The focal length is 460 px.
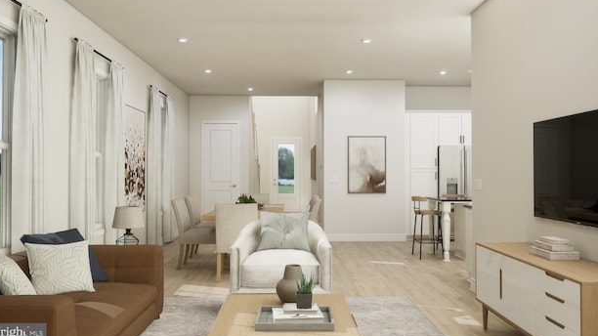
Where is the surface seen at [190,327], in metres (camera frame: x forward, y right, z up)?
(3.58, -0.84, -1.23)

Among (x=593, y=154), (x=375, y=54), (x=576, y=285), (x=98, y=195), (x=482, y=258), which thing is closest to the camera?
(x=576, y=285)

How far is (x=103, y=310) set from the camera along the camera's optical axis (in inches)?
107

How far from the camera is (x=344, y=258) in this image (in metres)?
6.50

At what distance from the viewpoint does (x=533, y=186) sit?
3.51m

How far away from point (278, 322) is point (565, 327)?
1.48 m

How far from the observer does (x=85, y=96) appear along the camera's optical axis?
460cm

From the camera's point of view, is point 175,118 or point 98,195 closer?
point 98,195

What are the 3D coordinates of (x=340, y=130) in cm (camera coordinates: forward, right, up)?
(816, 73, 66)

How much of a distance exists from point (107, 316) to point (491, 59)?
3.80 meters

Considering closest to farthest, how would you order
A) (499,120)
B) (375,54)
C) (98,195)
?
(499,120), (98,195), (375,54)

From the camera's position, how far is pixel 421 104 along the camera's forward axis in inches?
344

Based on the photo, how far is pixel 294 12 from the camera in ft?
15.5

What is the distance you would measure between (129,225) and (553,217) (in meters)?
3.60

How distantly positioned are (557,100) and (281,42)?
3456 millimetres

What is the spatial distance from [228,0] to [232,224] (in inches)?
92.9

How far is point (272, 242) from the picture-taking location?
430 cm

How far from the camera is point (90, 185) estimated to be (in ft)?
15.3

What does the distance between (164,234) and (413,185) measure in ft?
14.7

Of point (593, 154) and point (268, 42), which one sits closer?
point (593, 154)

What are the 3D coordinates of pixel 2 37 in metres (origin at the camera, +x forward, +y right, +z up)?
(3.65, -2.33, 1.02)

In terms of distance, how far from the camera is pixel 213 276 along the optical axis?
17.8 ft

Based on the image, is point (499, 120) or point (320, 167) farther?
point (320, 167)
